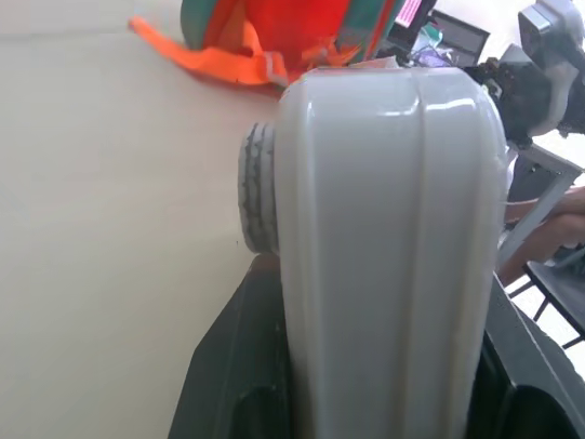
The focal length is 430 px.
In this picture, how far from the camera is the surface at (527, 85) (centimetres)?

36.1 cm

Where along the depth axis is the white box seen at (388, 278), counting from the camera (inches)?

2.3 in

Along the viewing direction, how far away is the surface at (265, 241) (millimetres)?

70 mm

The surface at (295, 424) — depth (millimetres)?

63 mm

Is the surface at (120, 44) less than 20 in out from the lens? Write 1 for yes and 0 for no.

1

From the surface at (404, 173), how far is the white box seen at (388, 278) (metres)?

0.014 m

